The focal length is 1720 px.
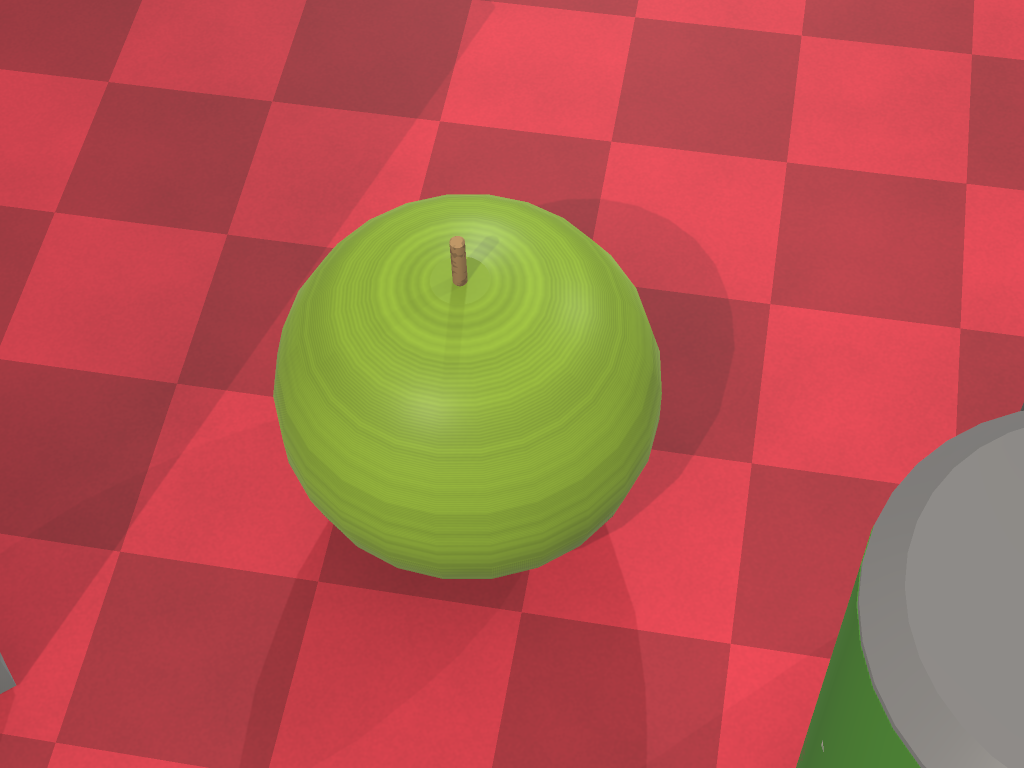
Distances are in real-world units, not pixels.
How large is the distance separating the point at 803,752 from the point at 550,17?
23.0 centimetres

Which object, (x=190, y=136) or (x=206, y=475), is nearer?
(x=206, y=475)

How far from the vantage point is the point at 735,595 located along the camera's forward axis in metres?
0.321

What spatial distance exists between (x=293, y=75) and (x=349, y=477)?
0.143 metres

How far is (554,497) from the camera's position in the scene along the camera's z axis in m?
0.285

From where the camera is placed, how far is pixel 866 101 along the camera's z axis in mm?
388

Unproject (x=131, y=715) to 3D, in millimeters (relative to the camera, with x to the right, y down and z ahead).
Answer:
(-69, 60, 311)

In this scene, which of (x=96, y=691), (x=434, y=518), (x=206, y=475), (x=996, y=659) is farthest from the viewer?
(x=206, y=475)

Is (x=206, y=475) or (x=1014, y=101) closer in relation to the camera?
(x=206, y=475)

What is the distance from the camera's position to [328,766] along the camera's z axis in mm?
305

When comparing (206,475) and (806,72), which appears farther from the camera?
(806,72)

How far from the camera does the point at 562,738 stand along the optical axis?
1.007 ft

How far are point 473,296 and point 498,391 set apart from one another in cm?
1.7

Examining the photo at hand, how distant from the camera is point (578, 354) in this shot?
0.282 meters

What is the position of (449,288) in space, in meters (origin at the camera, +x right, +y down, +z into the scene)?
(-0.010, -0.016, 0.283)

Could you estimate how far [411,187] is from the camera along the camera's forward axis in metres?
0.377

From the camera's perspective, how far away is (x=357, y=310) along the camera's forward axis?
285 mm

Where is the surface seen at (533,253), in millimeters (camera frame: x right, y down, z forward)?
(4, -22, 288)

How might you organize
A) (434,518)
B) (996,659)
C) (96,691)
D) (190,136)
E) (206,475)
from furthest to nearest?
1. (190,136)
2. (206,475)
3. (96,691)
4. (434,518)
5. (996,659)

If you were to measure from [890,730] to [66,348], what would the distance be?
0.753 feet

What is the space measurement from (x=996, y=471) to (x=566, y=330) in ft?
0.366

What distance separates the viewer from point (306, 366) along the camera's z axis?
0.947 ft

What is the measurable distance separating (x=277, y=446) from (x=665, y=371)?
80mm
